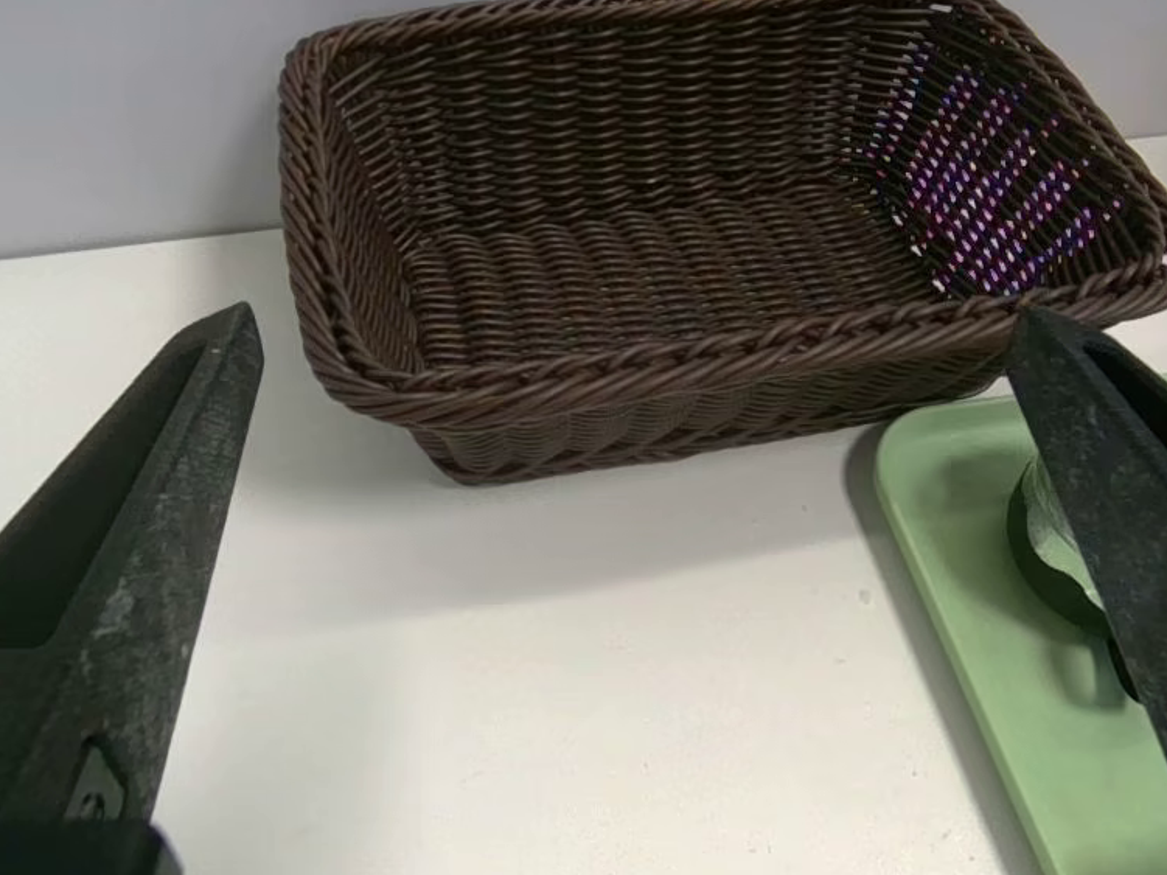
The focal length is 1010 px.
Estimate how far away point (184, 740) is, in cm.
32.2
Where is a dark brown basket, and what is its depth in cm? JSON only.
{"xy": [707, 369], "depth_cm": 29.5}
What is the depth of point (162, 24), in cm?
39.4
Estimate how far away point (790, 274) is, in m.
0.45
